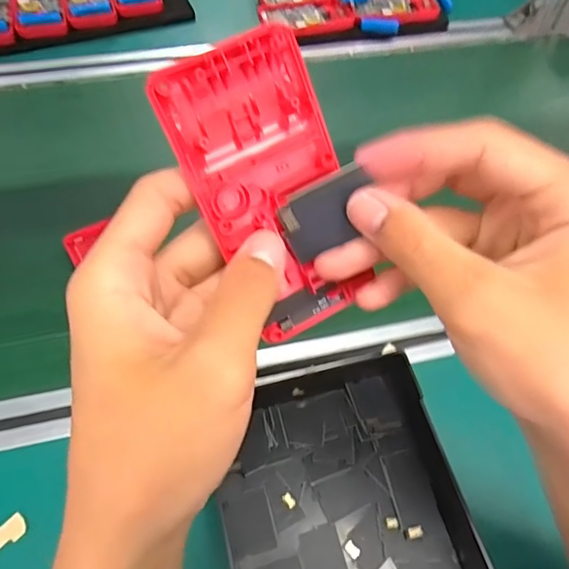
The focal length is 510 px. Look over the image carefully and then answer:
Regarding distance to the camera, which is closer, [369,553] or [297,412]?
[369,553]

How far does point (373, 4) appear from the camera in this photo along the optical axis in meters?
0.713

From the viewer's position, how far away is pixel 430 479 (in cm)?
37.8

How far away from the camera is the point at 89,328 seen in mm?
175

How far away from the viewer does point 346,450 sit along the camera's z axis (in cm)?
38.2

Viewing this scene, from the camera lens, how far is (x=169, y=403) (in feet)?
0.527

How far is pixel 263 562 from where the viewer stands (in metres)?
0.351

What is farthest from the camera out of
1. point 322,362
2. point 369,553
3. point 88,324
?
point 322,362

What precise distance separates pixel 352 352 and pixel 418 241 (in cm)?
25.9

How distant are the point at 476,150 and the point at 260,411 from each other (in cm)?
27.1

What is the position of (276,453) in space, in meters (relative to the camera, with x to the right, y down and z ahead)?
(-0.006, 0.127, 0.379)

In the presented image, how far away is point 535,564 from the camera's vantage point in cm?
36.2

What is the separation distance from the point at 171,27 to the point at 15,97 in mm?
235

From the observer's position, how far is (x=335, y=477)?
376 mm

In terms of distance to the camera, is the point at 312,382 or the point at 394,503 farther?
the point at 312,382

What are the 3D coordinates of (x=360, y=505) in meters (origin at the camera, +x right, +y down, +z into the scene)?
(0.055, 0.161, 0.370)

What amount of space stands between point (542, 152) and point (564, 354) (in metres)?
0.073

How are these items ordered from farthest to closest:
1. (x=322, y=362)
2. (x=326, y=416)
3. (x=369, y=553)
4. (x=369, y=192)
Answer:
(x=322, y=362) → (x=326, y=416) → (x=369, y=553) → (x=369, y=192)

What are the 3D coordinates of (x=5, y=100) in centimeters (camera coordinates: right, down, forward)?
(-33.9, -22.4, 61.5)

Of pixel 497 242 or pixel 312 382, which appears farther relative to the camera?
pixel 312 382

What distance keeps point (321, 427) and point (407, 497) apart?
0.260ft

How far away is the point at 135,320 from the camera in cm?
17.6

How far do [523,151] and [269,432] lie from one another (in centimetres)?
27.6
